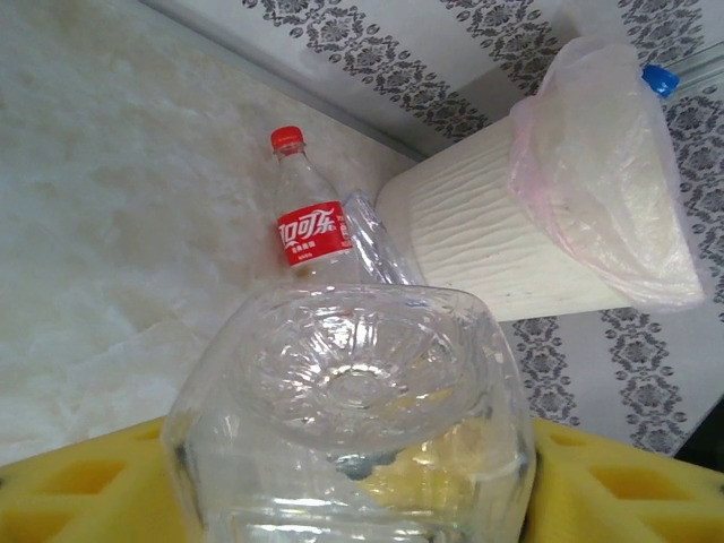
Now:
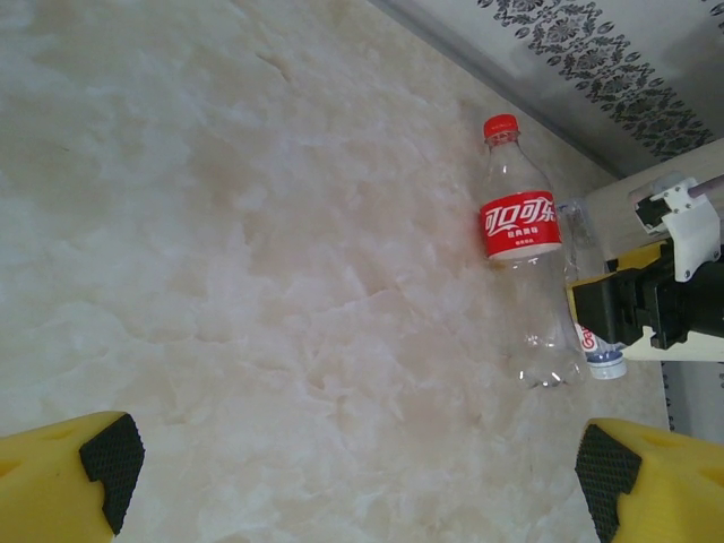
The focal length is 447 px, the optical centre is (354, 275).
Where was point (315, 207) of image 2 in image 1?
[57, 251]
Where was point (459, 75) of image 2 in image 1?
[235, 78]
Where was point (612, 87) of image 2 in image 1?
[395, 81]
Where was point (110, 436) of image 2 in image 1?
on the gripper
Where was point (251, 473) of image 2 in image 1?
out of view
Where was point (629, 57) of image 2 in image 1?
[401, 54]
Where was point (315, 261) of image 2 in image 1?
[63, 311]
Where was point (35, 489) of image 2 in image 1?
on the gripper
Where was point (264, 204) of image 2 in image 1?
out of view
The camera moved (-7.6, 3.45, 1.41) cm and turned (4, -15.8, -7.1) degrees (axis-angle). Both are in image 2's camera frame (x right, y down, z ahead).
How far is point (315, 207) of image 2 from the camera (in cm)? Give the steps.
Match in image 1: (57, 251)
Lens distortion: small
Corrected for the turn = (57, 251) rotated by (-4, 15.8, 7.1) degrees = (213, 259)
Disparity in x = 213 - 315 = -102 px
Pixels from centre = 213 - 354 = -141 px
Depth = (focal length · move right - pixels from centre · move ahead) / disparity = (447 · (-7.6) - (-141) · 1.41) / (-102) = (-3397.2 - (-198.81)) / (-102) = -3198.39 / (-102) = 31.4 cm
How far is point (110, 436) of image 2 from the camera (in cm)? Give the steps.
Match in image 1: it moves with the camera, so can't triangulate
Depth by eye ≈ 8.3 cm
